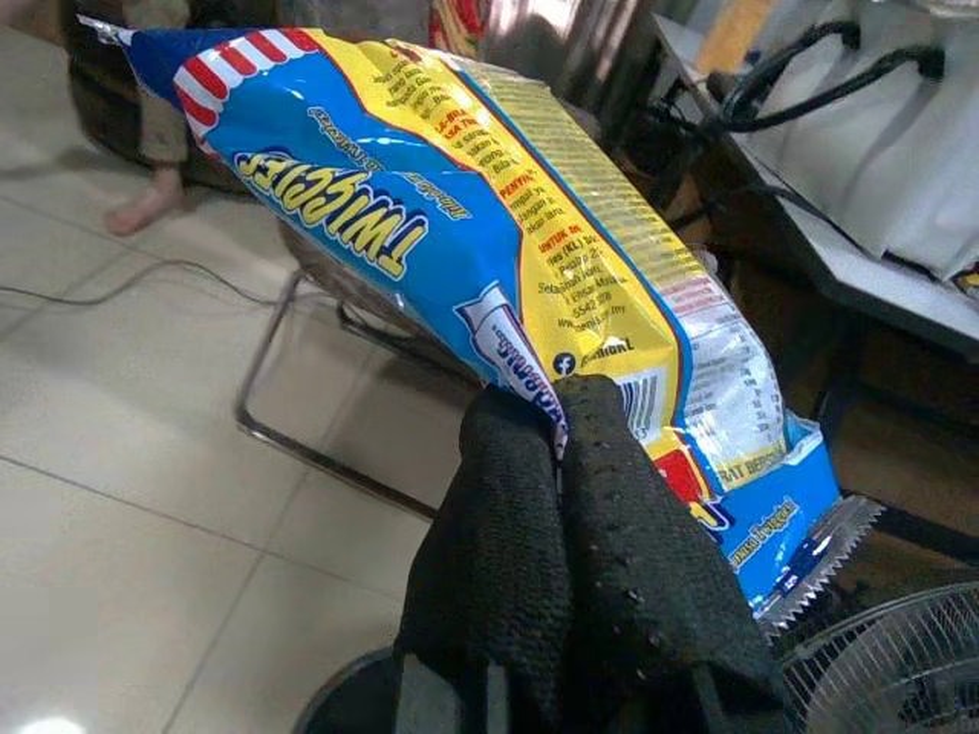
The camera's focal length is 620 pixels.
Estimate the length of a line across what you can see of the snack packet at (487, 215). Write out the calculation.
True size ≈ 14.6 cm
Endpoints: (264, 29), (849, 518)
Size in the image = √((849 − 264)² + (518 − 29)²) = 762 px
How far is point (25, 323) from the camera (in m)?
0.985
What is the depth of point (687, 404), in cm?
12.2
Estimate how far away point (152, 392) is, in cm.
97.8
